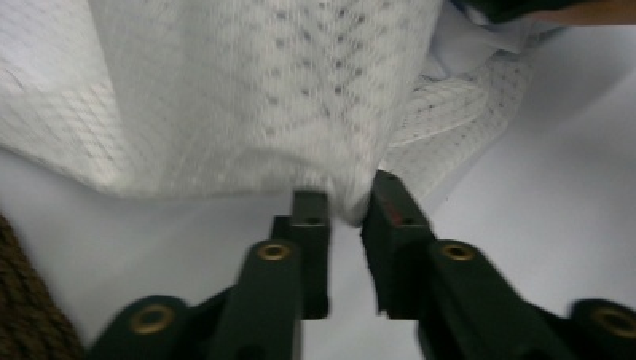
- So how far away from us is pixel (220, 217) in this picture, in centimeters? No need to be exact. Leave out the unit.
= 16
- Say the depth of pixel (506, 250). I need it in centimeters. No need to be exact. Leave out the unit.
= 18
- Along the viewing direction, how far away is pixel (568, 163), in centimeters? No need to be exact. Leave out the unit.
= 20
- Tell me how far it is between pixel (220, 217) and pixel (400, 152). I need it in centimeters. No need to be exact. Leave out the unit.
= 9
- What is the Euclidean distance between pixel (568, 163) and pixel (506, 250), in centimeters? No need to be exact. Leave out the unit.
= 7
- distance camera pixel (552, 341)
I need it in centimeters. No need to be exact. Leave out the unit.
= 4
